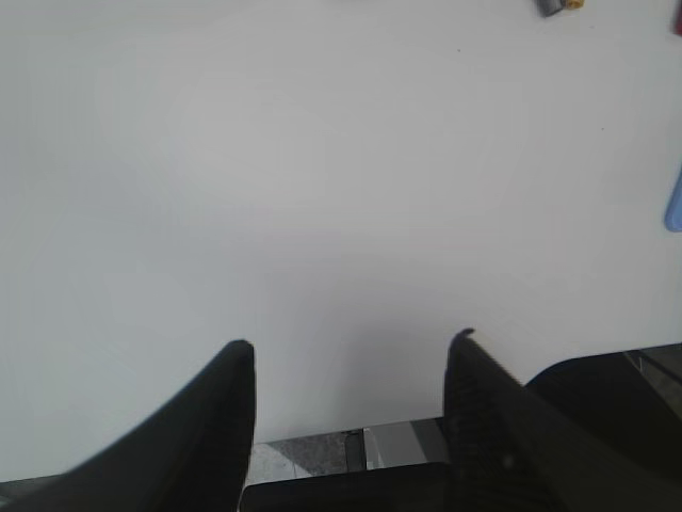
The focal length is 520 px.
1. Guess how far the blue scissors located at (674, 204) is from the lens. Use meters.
Approximately 0.327 m.
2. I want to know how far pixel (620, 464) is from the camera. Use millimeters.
Maybe 71 mm.
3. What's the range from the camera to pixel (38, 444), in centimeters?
About 31.9 cm from the camera.
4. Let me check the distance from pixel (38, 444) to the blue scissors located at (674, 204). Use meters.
roughly 0.414 m
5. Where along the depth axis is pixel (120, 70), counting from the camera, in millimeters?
It's 305 mm away.
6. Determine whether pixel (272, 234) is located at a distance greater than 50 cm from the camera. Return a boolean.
false
